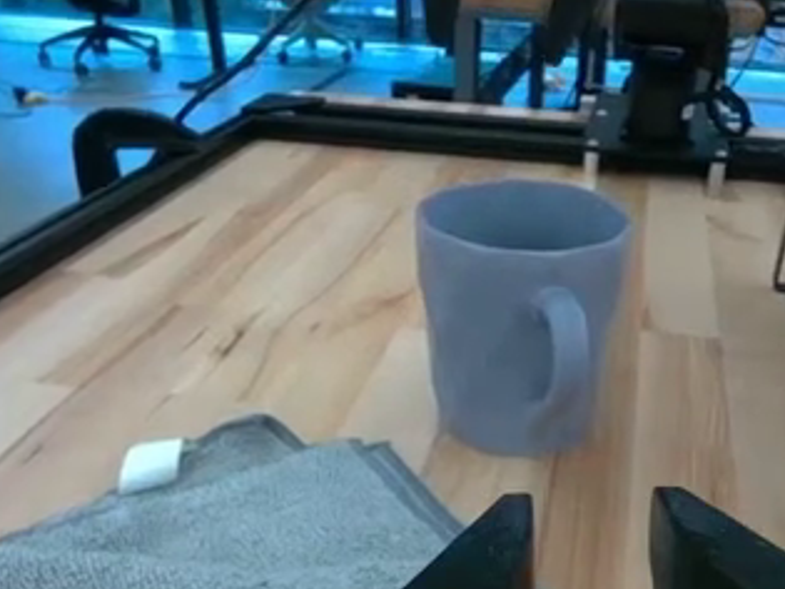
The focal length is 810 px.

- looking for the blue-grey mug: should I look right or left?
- Right.
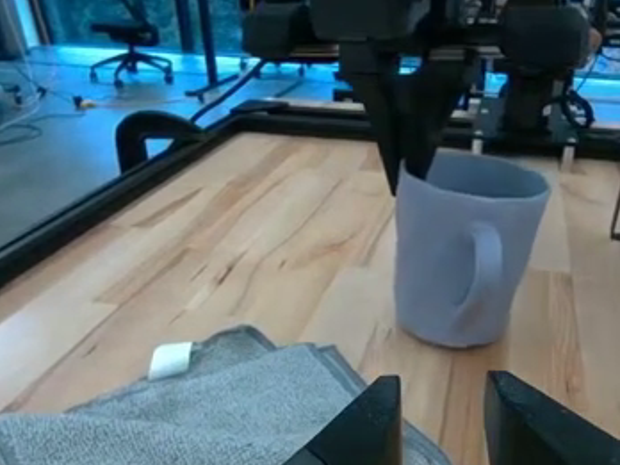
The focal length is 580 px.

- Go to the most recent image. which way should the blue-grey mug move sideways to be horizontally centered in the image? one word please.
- Left.
